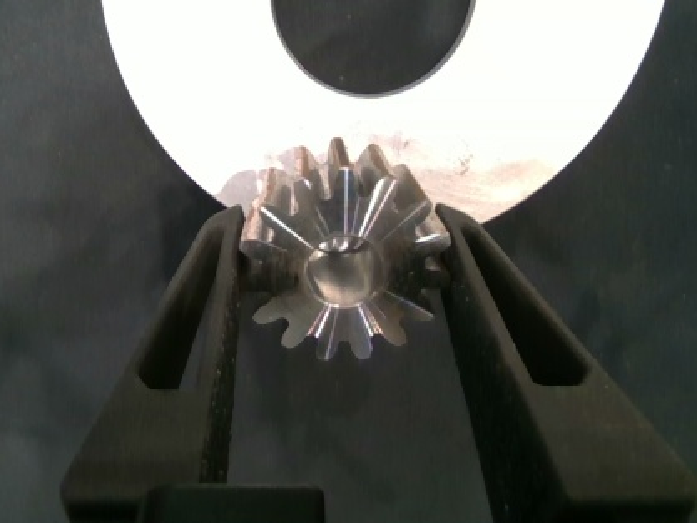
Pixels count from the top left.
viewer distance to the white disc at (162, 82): 138 millimetres
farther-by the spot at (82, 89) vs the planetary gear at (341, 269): 38 millimetres
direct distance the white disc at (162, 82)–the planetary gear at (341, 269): 74 millimetres
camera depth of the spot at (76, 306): 178 millimetres
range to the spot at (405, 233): 109 millimetres
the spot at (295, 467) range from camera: 208 millimetres
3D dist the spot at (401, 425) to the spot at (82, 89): 153 millimetres
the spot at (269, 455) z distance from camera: 206 millimetres
